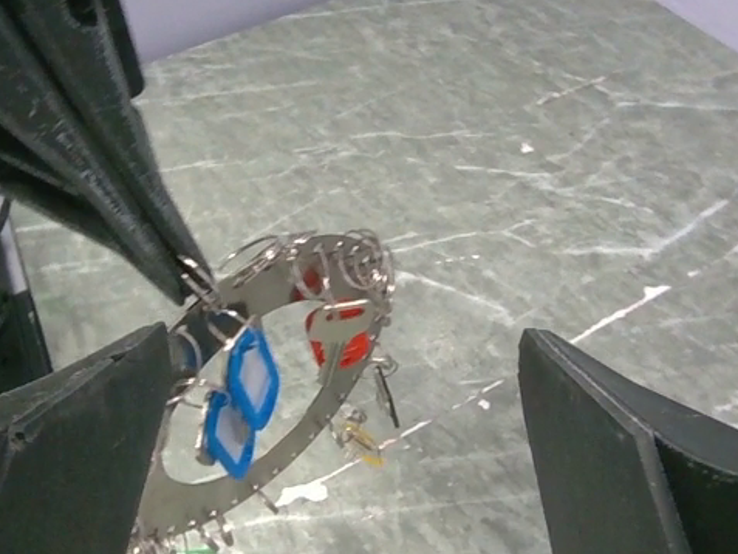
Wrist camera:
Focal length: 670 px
Q1. Give me a length estimate for the blue tag located at (x=251, y=364). Report lengths in m. A rough figure will do. Digits only.
A1. 0.03

Q2. Find the depth of the blue tag located at (x=251, y=364). Report lengths in m. A rough figure will do. Digits only.
A2. 0.20

